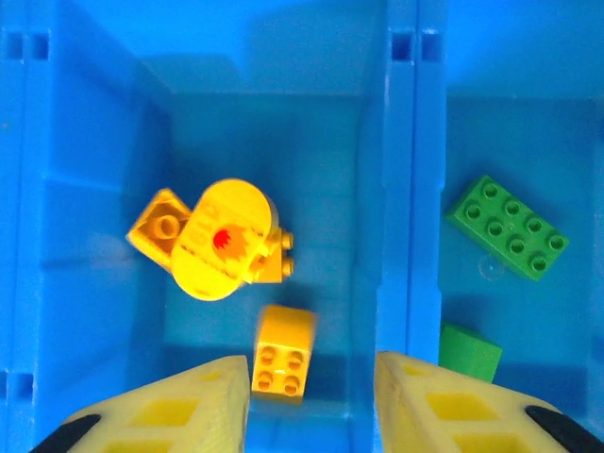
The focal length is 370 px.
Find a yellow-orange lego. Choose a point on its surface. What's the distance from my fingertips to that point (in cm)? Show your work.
Where the fingertips would meet: at (311, 371), depth ≈ 9.3 cm
Yellow-orange lego: at (286, 329), depth ≈ 21.8 cm
Ahead = object depth − fingertip depth = 21.8 − 9.3 = 12.5 cm
Right of the fingertips ≈ -1.3 cm
Down from the fingertips ≈ 2.5 cm
Total distance = √(ahead² + right² + down²) = √(12.5² + (-1.3)² + 2.5²) = 12.8 cm
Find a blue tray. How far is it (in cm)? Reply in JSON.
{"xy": [311, 101], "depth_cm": 24.4}
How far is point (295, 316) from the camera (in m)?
0.226
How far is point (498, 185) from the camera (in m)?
0.219
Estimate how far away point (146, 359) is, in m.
0.226
